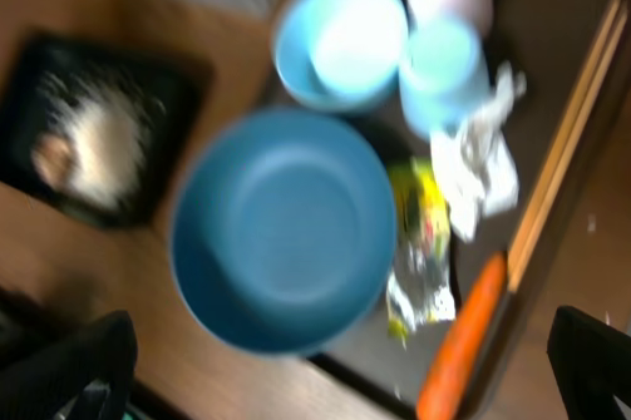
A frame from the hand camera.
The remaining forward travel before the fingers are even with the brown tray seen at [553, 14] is 30 centimetres.
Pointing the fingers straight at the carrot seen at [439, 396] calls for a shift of 7 centimetres right and 18 centimetres down.
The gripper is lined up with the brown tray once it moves 18 centimetres right and 7 centimetres up.
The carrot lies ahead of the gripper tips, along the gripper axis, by 13 centimetres.
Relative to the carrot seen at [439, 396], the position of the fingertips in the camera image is higher.
